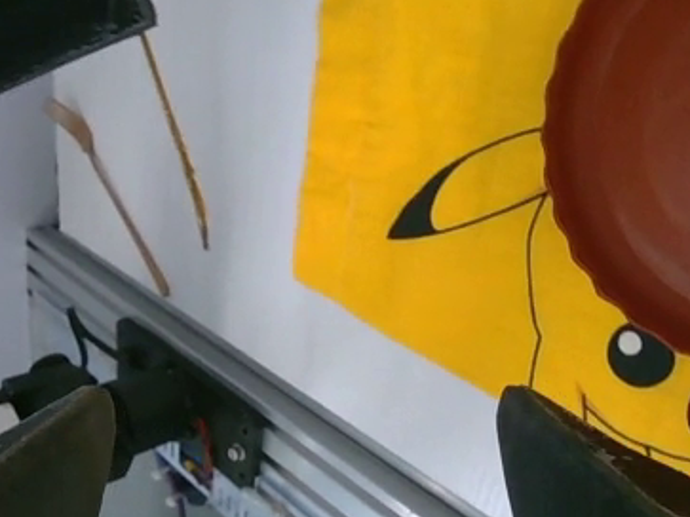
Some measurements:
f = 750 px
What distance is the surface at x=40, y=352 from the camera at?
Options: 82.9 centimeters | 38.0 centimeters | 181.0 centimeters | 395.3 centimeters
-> 82.9 centimeters
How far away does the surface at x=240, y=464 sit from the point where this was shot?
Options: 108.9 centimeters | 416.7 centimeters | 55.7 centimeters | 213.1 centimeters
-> 55.7 centimeters
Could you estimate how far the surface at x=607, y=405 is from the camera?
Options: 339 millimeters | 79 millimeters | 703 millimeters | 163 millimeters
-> 339 millimeters
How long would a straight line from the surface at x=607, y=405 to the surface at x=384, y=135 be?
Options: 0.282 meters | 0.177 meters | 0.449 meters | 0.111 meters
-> 0.177 meters
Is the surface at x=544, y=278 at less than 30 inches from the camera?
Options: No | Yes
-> Yes
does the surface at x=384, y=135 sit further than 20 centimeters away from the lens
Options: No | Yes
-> Yes
